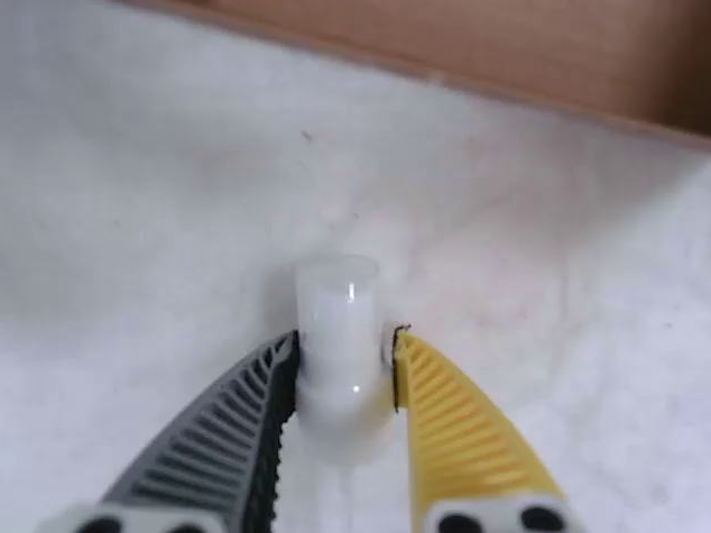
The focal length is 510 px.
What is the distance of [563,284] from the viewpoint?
14.0 centimetres

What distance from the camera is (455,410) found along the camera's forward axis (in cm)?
10.6

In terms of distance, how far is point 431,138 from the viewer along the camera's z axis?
0.414 feet

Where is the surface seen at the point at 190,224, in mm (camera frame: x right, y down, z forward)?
(-43, -11, 132)

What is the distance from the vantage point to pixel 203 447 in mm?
92

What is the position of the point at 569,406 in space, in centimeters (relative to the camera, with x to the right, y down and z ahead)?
(6.4, 4.2, 15.3)

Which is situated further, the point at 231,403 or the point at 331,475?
the point at 331,475

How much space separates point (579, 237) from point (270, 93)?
0.088 m

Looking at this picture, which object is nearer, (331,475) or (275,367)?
(275,367)

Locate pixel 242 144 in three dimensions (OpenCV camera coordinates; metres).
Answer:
(-0.028, -0.030, 0.126)

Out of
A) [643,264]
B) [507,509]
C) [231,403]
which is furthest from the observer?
[643,264]

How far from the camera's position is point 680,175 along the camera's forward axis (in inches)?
5.10

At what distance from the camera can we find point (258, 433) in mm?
97

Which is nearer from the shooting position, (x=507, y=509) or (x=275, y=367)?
(x=507, y=509)

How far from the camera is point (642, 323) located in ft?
0.473

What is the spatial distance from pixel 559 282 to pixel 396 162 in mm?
56

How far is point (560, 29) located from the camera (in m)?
0.118

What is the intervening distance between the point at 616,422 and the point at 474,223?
79 mm

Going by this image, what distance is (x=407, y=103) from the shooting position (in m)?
0.123

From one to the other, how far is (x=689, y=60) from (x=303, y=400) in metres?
0.123

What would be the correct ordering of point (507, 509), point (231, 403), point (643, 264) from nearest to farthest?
point (507, 509) < point (231, 403) < point (643, 264)
